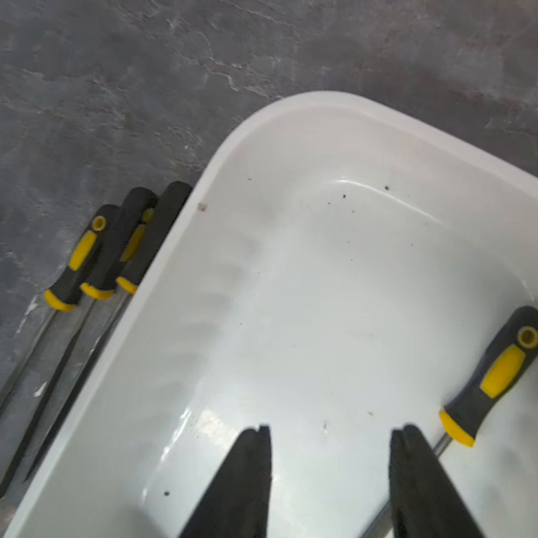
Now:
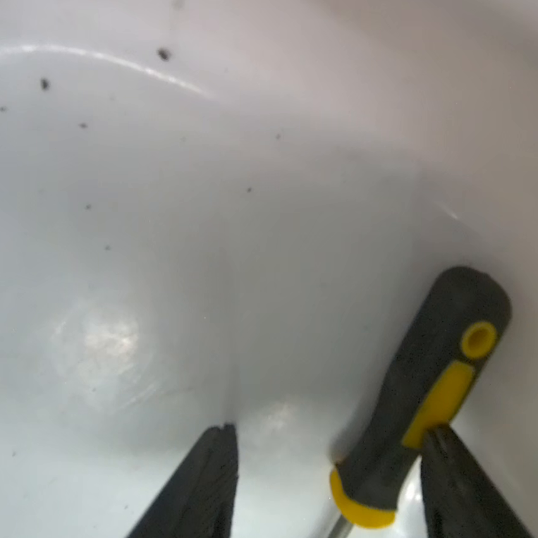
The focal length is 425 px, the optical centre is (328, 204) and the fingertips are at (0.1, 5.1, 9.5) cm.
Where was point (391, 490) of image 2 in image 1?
[474, 425]
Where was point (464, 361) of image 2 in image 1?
[519, 347]
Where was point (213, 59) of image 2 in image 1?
[405, 191]
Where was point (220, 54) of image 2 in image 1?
[408, 190]
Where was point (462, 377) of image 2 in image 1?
[517, 356]
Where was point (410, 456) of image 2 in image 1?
[489, 402]
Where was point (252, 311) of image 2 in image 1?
[409, 304]
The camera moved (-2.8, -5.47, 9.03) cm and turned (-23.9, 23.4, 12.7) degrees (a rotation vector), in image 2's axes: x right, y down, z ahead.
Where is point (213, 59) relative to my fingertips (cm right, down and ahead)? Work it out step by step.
Match in image 1: (405, 191)
Lens distortion: small, but non-square pixels can throw off triangulation
Depth by eye ≈ 8.1 cm
Right of the camera ≈ -2.2 cm
Down from the camera ≈ -2.6 cm
From the fingertips = (right, down, depth) − fingertips = (-2.2, -2.6, 8.1) − (0.1, 5.1, 9.5) = (-2.3, -7.7, -1.4) cm
Between the fingers? no
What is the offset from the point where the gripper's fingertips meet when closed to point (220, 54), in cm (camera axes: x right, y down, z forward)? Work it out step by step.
Match in image 1: (408, 190)
Lens distortion: small, but non-square pixels can throw off triangulation
Depth by eye ≈ 8.1 cm
Right of the camera ≈ -2.1 cm
Down from the camera ≈ -2.7 cm
From the fingertips = (right, down, depth) − fingertips = (-2.1, -2.7, 8.1) − (0.1, 5.1, 9.5) = (-2.2, -7.8, -1.4) cm
Between the fingers? no
